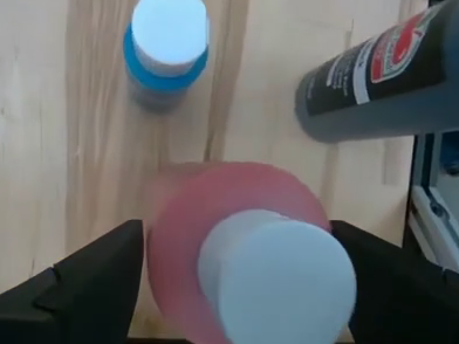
Q1. If the tall dark teal bottle near 427,63 rolls and bumps the small blue bottle near 168,45, does the small blue bottle near 168,45 get pushed right or left as the camera sees it?
a) right b) left
A1. b

Q2. If the wrist rolled 180 degrees so the camera is upside down, would the tall dark teal bottle near 427,63 show up to the right or left of the small blue bottle near 168,45?
a) right b) left
A2. b

Q3. Cutting away the image from the bottom up, is the red paint bottle near 180,239 gone before the tall dark teal bottle near 427,63?
a) no b) yes
A3. b

